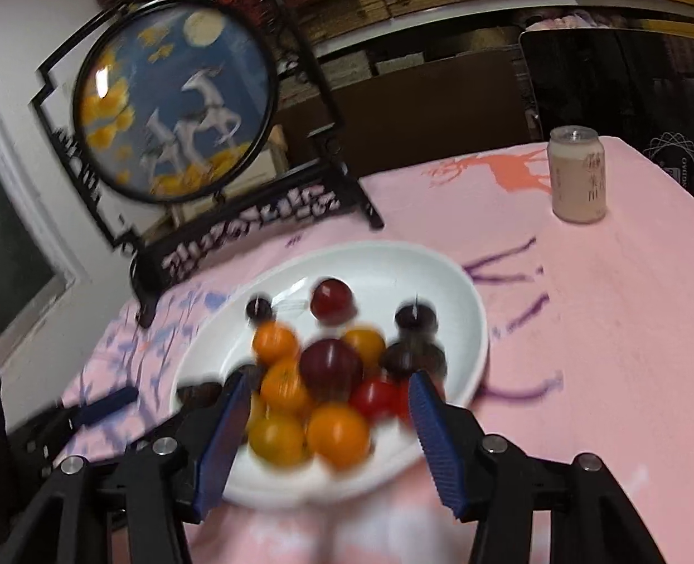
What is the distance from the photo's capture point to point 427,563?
0.130m

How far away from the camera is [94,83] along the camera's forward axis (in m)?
0.323

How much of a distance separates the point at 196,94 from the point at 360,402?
0.428 metres

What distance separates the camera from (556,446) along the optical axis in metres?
0.153

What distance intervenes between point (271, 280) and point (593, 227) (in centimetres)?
34.5

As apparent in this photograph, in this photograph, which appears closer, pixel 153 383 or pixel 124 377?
pixel 153 383

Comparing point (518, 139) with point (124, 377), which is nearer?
point (124, 377)

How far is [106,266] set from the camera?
116.3cm

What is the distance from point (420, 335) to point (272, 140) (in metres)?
1.096

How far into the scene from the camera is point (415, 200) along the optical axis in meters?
0.462

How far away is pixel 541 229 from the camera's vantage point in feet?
1.023

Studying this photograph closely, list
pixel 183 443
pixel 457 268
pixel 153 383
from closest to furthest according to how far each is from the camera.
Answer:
pixel 183 443
pixel 457 268
pixel 153 383

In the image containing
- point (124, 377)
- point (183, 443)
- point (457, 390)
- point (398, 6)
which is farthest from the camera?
point (398, 6)

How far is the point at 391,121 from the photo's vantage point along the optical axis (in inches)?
41.02

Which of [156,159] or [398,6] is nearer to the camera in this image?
[156,159]

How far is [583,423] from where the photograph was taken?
15.4cm

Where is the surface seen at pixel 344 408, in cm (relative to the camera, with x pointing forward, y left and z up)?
(19.0, 0.1, -7.3)

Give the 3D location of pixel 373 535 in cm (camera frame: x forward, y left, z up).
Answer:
(15.3, -1.6, -14.1)

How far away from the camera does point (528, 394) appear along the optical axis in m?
0.188

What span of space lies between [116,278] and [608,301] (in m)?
1.528

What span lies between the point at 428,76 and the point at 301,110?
460mm

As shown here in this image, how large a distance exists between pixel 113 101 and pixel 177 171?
0.494 ft

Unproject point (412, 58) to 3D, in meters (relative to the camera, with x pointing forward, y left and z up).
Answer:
(0.942, -0.223, 0.734)
